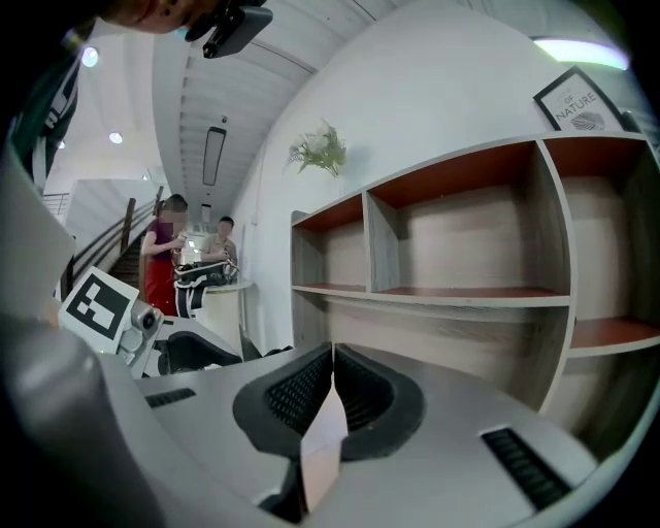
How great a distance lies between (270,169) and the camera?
123.6 centimetres

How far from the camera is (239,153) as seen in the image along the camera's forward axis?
6.122 ft

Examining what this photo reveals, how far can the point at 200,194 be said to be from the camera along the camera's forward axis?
2677 millimetres

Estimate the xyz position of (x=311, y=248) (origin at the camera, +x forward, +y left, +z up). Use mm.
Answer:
(586, 79, 67)

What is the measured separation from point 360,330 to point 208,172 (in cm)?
271.3

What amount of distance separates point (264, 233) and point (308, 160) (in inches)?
35.24

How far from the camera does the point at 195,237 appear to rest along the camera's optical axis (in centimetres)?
404.1

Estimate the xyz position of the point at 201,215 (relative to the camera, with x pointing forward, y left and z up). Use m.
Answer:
(3.573, 3.746, 1.445)

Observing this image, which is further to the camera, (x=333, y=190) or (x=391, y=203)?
(x=333, y=190)

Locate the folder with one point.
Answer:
[325, 444]

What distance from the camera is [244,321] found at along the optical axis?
1.76 metres

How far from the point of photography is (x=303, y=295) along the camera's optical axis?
1.808 ft

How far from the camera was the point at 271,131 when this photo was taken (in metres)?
1.44

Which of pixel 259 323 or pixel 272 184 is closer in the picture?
pixel 272 184

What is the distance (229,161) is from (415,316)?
3080 mm

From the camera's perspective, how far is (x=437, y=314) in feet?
0.97

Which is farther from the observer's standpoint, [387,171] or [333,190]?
[333,190]

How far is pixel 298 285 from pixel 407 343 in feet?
1.24
